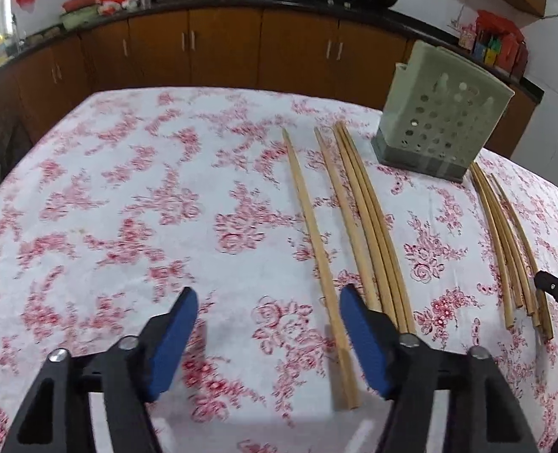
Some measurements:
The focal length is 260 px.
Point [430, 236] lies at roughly 0.205 m from the camera.
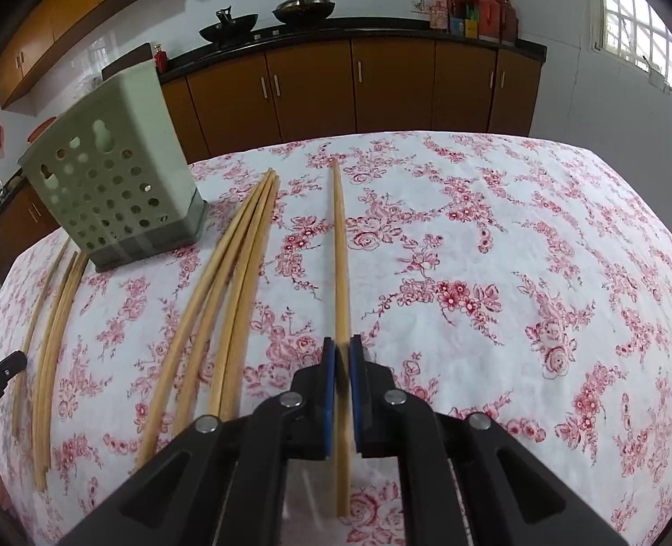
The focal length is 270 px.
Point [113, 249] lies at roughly 0.177 m from the camera.
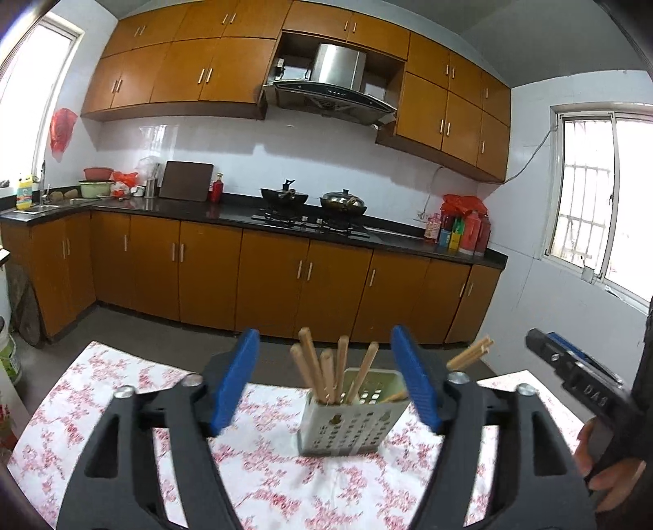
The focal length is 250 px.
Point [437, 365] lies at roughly 0.089 m from the camera.
